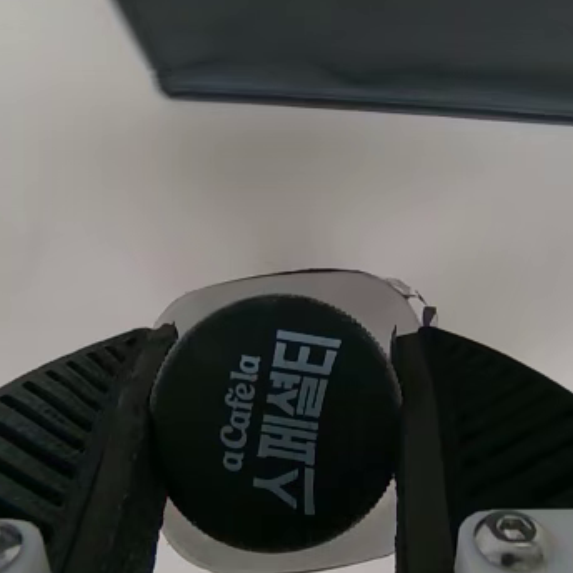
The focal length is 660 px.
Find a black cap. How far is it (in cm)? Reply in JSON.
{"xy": [274, 400], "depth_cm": 9.2}
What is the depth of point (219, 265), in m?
0.365
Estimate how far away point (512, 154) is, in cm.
37.4
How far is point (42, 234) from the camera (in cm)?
37.5
